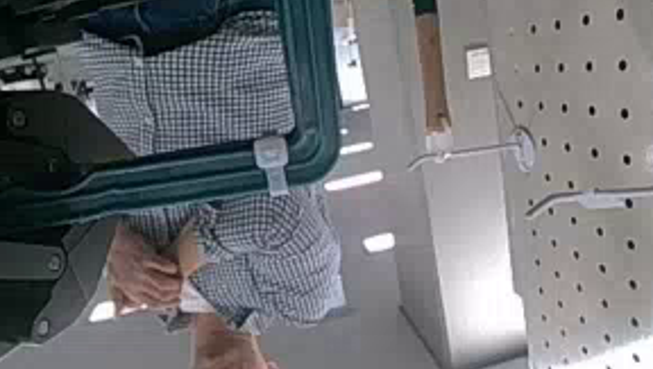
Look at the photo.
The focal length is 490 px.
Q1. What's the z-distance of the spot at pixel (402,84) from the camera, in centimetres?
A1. around 237.0cm

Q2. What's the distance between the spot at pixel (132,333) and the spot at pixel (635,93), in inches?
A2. around 137.9in

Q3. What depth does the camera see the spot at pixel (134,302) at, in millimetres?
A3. around 663mm

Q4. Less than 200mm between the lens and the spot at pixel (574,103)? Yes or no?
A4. no

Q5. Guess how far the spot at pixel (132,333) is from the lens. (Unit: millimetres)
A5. around 3277mm

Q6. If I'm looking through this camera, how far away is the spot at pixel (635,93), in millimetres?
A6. around 280mm

